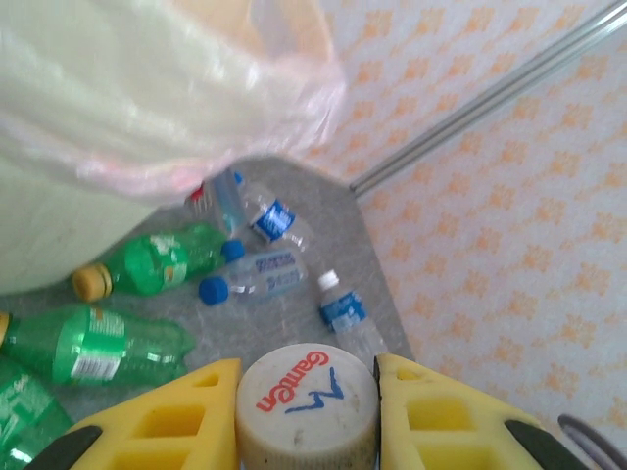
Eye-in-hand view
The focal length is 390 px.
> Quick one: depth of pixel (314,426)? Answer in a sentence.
From the viewpoint of this photo, pixel (314,426) is 6.7 centimeters away.
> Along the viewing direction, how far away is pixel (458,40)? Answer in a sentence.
In camera coordinates, pixel (458,40) has a depth of 67.7 centimeters.
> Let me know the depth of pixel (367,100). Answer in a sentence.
From the viewpoint of this photo, pixel (367,100) is 75.2 centimeters away.
